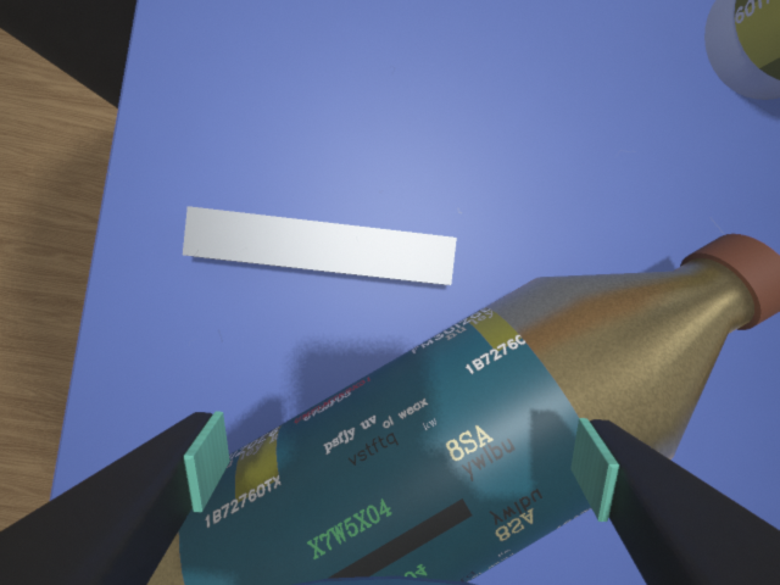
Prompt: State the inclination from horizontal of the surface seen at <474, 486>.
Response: 4°

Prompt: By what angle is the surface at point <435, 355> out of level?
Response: 69°

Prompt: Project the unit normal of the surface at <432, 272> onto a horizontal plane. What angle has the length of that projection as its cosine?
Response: 90°

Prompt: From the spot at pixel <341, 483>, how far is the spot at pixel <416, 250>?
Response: 0.086 m

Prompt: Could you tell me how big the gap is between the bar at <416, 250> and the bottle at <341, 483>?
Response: 0.016 m

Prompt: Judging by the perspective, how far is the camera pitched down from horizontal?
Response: 87°

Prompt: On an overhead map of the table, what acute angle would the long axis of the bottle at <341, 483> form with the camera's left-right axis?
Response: 30°

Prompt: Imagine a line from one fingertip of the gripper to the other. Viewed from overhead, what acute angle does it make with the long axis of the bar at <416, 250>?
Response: 6°

